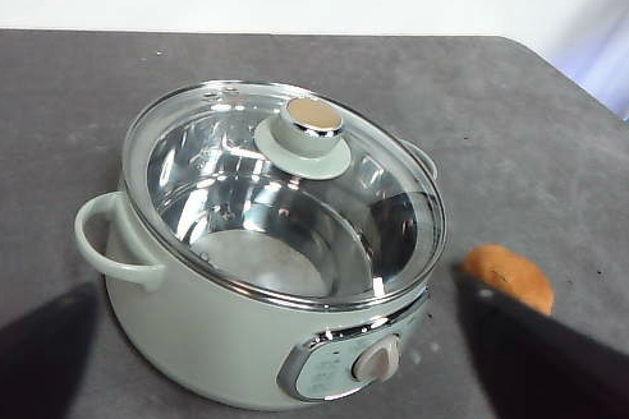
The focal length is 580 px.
> left or right to line up w/ the knob at pixel (376, 364)?
right
> Along the gripper's pointing direction, would the lid lie beyond a 73 centimetres advance? Return a boolean.
false
> fingertips—the pot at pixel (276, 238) distance (centimetres)?
42
> In the wrist cam view, is the knob at pixel (376, 364) up or down from where the gripper points, and by how much (centimetres)?
down: 17
